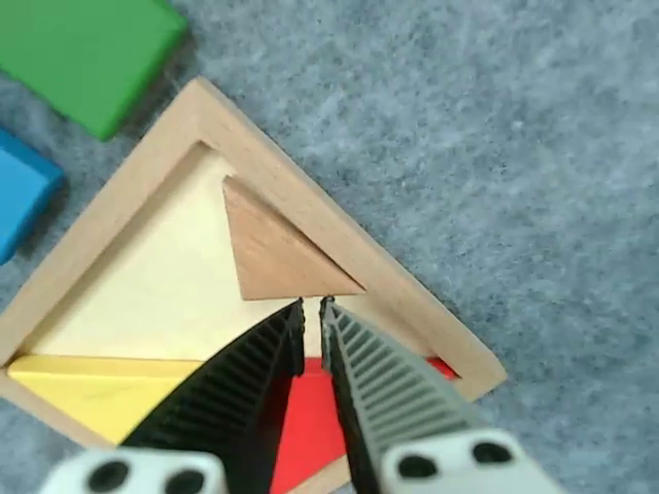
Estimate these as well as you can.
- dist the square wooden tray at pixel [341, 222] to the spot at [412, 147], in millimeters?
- The square wooden tray at pixel [341, 222] and the spot at [412, 147] sit about 27 mm from each other.
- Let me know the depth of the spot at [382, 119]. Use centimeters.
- The depth of the spot at [382, 119] is 11.8 cm.
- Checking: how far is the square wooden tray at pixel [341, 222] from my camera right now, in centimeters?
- Along the camera's viewing axis, the square wooden tray at pixel [341, 222] is 12.1 cm out.
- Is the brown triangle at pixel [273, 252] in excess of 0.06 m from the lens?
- Yes
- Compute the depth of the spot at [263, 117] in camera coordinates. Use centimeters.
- The camera is separated from the spot at [263, 117] by 11.9 cm.
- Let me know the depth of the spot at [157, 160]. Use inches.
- The spot at [157, 160] sits 4.5 in from the camera.
